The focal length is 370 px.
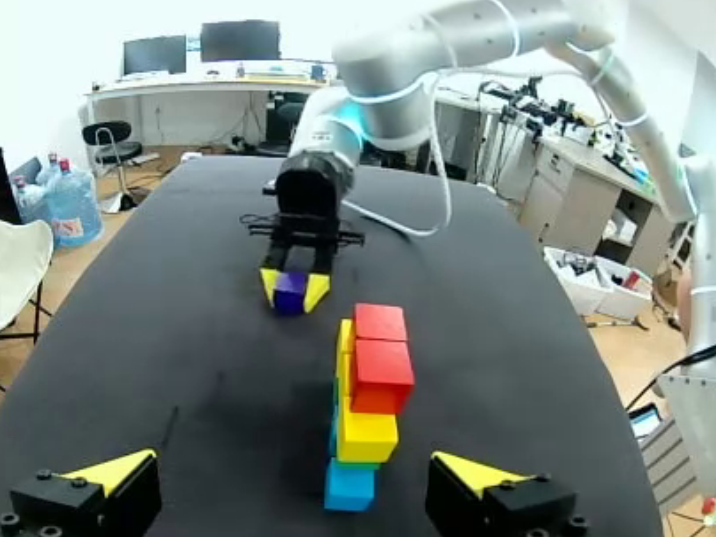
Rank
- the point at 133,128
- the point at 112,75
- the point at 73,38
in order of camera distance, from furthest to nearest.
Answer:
the point at 133,128 → the point at 112,75 → the point at 73,38

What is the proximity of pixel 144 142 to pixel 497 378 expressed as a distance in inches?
145.55

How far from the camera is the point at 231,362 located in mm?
322

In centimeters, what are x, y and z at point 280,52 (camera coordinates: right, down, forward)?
(-52.4, -174.9, 258.2)

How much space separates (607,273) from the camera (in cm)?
189.9

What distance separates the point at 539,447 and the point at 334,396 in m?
0.208

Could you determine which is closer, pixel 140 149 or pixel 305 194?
pixel 305 194

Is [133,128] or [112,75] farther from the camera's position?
[133,128]

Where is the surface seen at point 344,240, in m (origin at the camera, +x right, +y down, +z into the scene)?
(-0.015, -0.033, 0.436)

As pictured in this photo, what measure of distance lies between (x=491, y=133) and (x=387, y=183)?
2302 mm

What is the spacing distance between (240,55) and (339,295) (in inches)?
113.28

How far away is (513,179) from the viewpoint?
2.466 meters

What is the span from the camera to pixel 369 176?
751mm

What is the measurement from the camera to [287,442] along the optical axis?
268mm

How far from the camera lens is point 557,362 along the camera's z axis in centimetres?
40.0

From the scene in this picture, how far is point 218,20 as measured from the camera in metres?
2.461

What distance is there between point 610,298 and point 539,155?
3.032ft

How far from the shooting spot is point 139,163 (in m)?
2.663

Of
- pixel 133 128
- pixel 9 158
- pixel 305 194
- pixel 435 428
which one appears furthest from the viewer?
pixel 133 128

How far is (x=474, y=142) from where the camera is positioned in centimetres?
291.2

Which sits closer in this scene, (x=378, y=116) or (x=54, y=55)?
(x=378, y=116)

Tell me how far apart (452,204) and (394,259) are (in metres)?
0.266

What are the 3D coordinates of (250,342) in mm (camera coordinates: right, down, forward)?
(-104, 72, 346)
